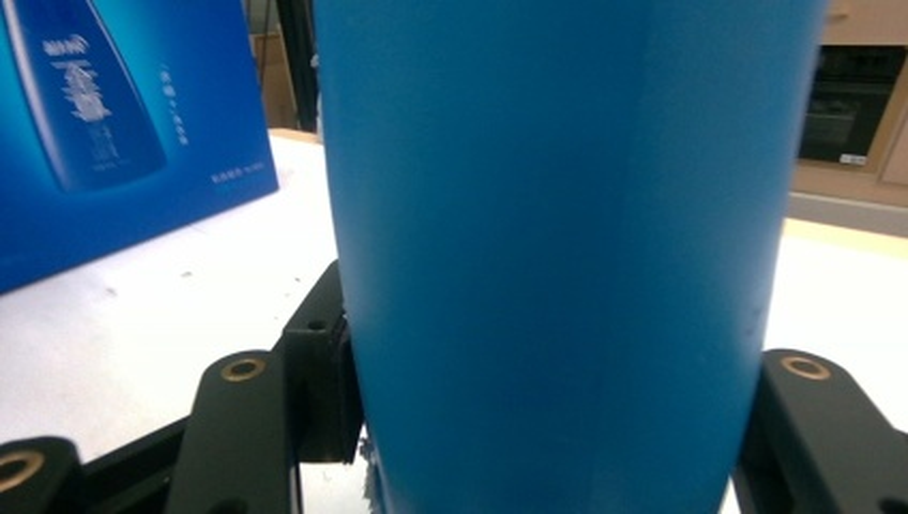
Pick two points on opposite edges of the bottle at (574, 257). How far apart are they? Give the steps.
Physical size ≈ 5.3 cm
Opposite edges: (339, 257), (776, 257)
Size in the image = 776 - 339 = 437 px
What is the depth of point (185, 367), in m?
0.253
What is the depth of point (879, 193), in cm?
223.7
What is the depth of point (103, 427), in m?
0.220
